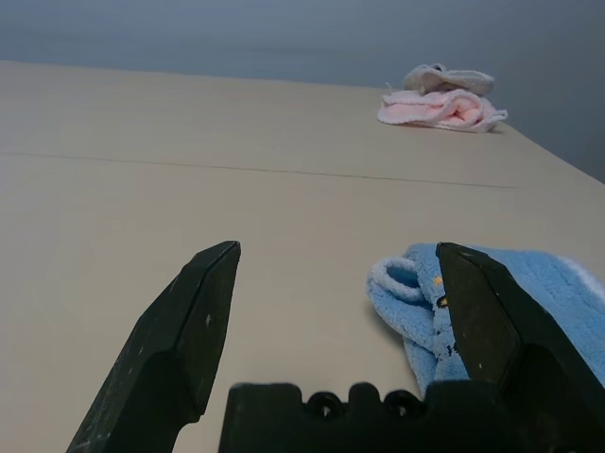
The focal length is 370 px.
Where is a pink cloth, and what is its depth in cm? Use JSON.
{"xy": [457, 110], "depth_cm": 65.0}
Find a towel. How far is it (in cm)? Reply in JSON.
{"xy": [425, 79], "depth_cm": 66.9}
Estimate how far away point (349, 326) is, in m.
0.230
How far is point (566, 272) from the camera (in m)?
0.224
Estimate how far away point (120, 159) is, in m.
0.423
